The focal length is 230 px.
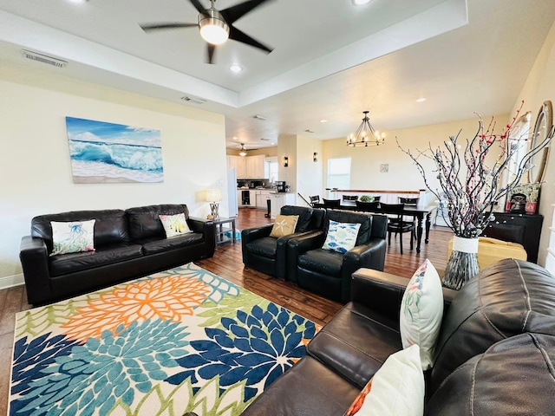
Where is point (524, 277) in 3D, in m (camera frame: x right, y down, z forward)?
(0.93, 0.26, 0.86)

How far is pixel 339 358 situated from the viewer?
1.14m

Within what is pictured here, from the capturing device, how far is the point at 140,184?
3.88 m

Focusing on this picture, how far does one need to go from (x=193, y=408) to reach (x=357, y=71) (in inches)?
145

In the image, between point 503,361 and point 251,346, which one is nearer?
point 503,361

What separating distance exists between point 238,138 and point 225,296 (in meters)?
6.21

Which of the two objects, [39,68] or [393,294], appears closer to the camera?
[393,294]

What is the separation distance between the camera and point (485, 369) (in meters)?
0.52

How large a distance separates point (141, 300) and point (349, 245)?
2.45m

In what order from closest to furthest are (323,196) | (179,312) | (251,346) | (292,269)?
1. (251,346)
2. (179,312)
3. (292,269)
4. (323,196)

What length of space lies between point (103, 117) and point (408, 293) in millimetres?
4405

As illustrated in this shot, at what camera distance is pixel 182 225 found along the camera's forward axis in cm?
371

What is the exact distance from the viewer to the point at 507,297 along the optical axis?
77 centimetres

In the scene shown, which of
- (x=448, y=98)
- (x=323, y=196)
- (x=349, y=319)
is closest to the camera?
(x=349, y=319)

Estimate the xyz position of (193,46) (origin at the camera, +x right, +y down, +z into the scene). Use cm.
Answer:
(-105, -204, 287)

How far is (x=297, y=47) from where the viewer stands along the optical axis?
2861 millimetres

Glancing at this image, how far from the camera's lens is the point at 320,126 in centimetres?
605

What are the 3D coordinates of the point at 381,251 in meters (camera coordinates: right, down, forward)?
(1.23, 0.51, 2.68)

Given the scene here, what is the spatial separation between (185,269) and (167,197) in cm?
156

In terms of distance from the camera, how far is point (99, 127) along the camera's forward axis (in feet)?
11.2

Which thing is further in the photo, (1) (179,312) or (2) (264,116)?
(2) (264,116)

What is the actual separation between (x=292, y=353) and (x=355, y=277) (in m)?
0.77

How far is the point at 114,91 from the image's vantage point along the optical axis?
3531 mm
